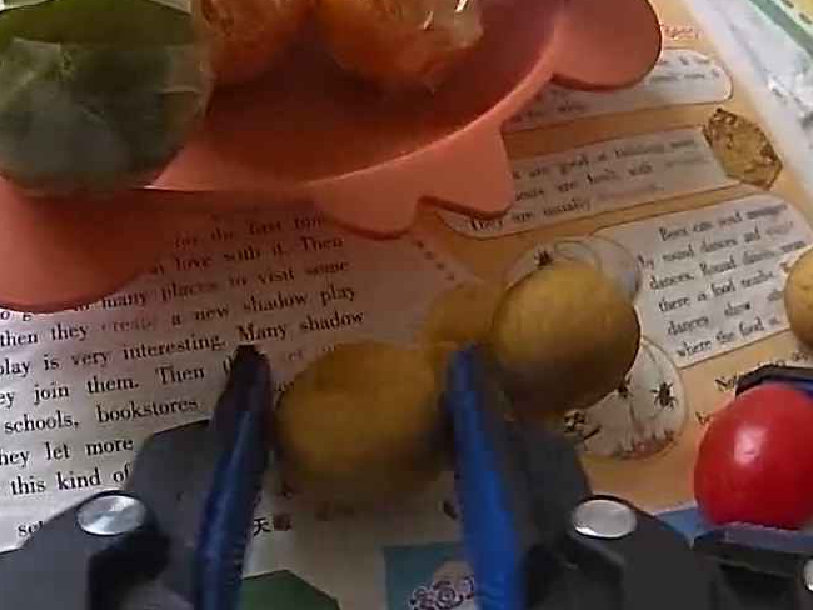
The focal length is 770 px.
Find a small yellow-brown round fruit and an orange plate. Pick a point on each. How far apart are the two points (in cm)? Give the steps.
Small yellow-brown round fruit: pixel (364, 420), depth ≈ 10.9 cm
Orange plate: pixel (518, 93), depth ≈ 14.4 cm
Difference in the image plane ≈ 6.0 cm
Depth difference = 14.4 − 10.9 = 3.5 cm
Straight-line distance = √(difference in the image plane² + depth difference²) = √(6.0² + 3.5²) = 6.9 cm
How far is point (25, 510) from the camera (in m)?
0.111
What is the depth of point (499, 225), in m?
0.159
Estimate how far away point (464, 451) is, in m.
0.099
